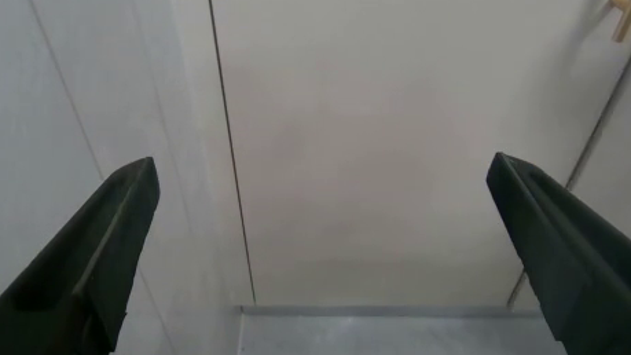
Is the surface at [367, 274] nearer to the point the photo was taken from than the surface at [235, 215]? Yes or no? No.
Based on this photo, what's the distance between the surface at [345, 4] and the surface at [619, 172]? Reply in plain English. The actual distance between the surface at [345, 4] and the surface at [619, 172] is close to 38.0 cm.
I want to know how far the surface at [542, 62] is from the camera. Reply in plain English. The distance between the lens and the surface at [542, 62] is 43.8 cm.
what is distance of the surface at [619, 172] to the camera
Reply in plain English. From where the picture was taken, the surface at [619, 172] is about 52.8 cm away.
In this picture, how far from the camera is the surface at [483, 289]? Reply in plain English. In this image, the depth of the surface at [483, 289] is roughly 68.5 cm.
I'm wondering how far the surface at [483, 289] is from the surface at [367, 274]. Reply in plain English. The distance from the surface at [367, 274] to the surface at [483, 289] is 18.4 cm.
